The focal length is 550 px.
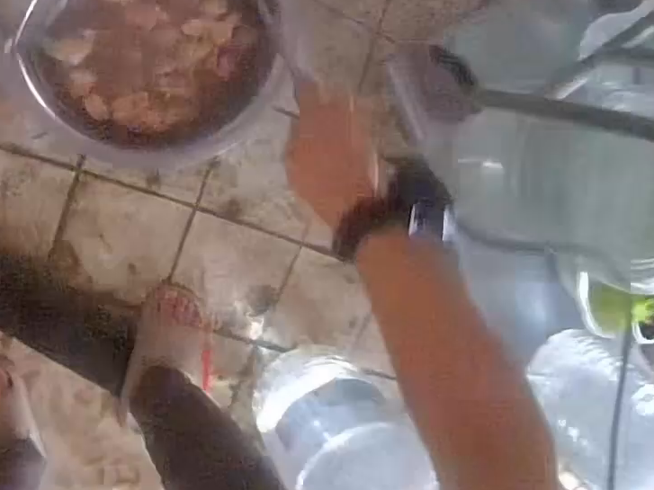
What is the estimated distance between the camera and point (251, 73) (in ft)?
2.752

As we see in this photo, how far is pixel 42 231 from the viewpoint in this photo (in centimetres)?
80.1

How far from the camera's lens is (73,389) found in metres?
0.870

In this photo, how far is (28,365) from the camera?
82.5 cm

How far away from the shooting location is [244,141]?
0.891 metres

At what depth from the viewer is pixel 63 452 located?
2.912 ft

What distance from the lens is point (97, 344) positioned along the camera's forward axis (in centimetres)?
88.0

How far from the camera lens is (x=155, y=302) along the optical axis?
88.1 centimetres

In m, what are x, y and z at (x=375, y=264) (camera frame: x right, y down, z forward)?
(0.037, 0.014, 0.413)

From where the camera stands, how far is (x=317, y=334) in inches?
44.12
